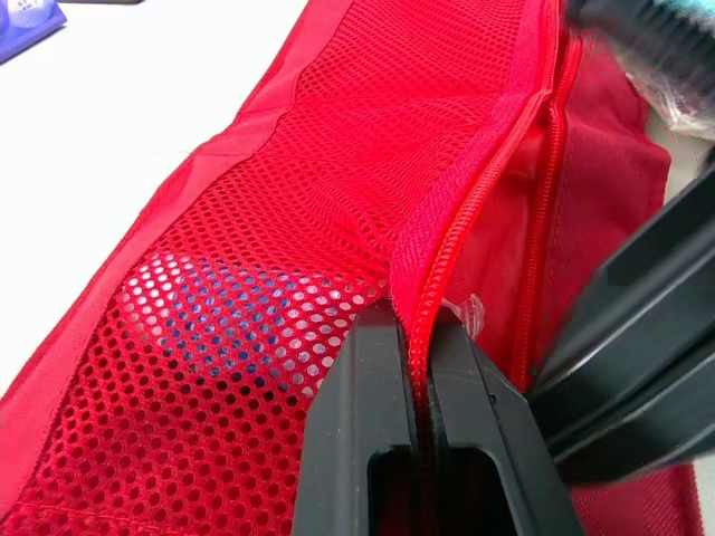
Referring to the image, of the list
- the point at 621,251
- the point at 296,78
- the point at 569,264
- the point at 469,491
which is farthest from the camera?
the point at 296,78

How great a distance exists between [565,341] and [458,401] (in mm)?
35

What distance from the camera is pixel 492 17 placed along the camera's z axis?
17.0 cm

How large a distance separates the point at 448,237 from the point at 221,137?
0.408 feet

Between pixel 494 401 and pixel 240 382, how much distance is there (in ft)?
0.192

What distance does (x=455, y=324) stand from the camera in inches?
2.91

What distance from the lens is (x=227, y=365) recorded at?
3.97 inches

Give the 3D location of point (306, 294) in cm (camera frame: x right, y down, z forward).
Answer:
(-1.2, 0.6, 10.7)

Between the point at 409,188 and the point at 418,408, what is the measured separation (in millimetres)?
71

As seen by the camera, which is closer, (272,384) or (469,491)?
(469,491)

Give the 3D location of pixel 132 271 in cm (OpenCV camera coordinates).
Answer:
(-6.3, 0.1, 12.2)

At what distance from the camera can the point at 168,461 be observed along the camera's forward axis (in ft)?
0.291

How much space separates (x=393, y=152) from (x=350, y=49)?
0.066m

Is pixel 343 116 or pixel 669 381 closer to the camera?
pixel 669 381

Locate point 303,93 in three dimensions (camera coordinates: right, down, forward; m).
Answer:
(-0.021, -0.069, 0.171)

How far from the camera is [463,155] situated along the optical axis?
4.53 inches

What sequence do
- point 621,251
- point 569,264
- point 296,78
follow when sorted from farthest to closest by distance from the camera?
point 296,78 → point 569,264 → point 621,251

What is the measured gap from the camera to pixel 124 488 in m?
0.087

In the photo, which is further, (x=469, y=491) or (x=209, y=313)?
(x=209, y=313)

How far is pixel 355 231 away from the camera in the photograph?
0.117 metres

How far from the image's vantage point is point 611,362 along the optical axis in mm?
75

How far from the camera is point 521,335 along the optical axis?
0.112m
